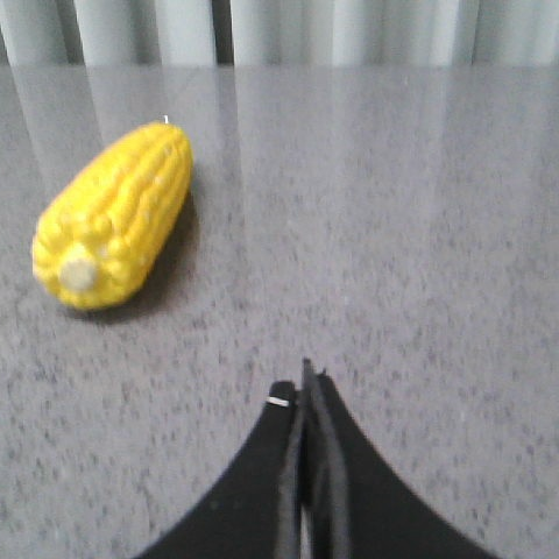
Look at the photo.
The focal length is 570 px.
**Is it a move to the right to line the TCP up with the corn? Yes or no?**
No

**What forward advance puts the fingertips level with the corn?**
121 mm

